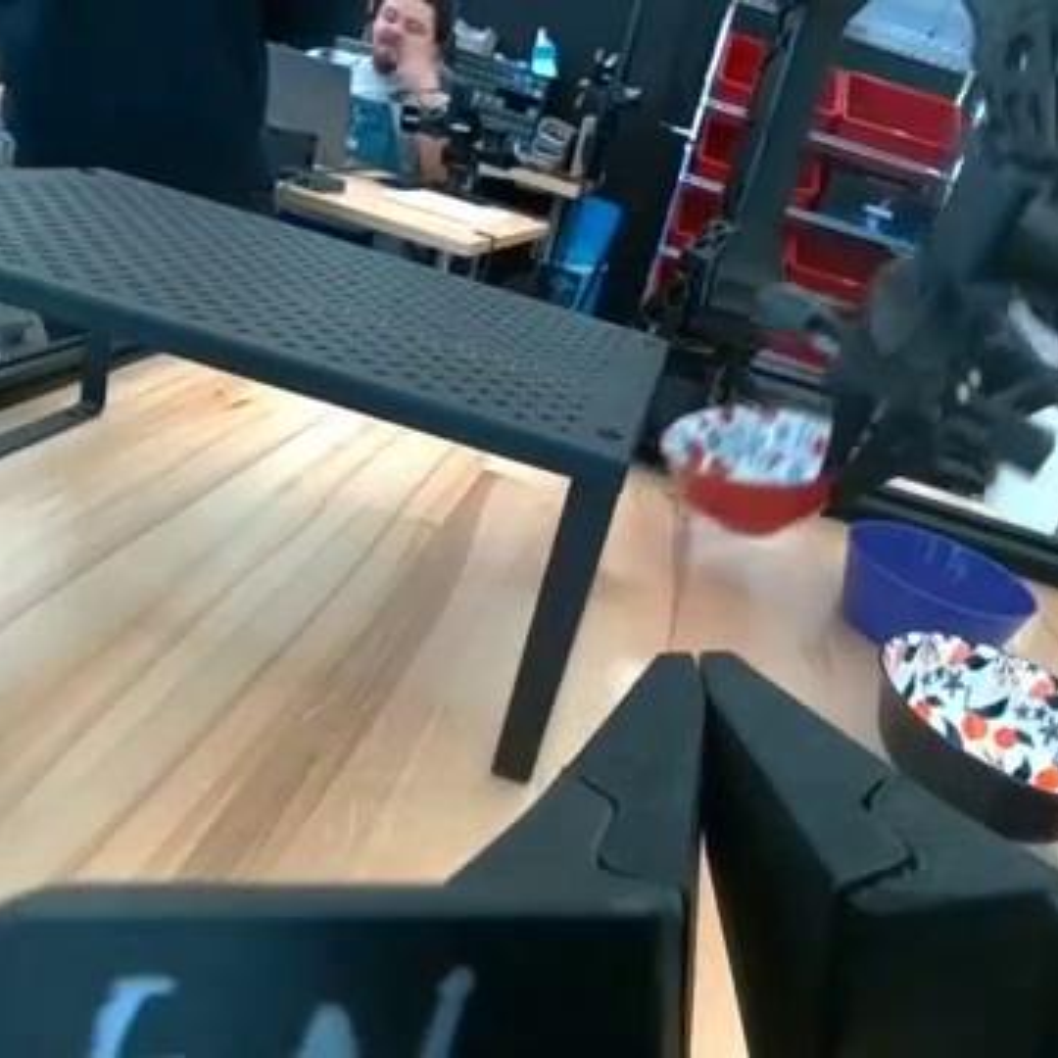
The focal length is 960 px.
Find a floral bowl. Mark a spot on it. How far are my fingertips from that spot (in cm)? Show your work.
Where the fingertips would meet: at (704, 706), depth ≈ 11.0 cm
Floral bowl: at (742, 454), depth ≈ 60.7 cm
Forward = object depth - fingertip depth = 60.7 - 11.0 = 49.7 cm
Right of the fingertips ≈ 7.0 cm
Down from the fingertips ≈ -7.4 cm
Total distance = √(forward² + right² + down²) = √(49.7² + 7.0² + (-7.4)²) = 50.7 cm
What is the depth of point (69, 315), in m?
0.307
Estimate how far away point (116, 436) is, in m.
0.527
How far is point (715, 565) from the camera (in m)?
0.604
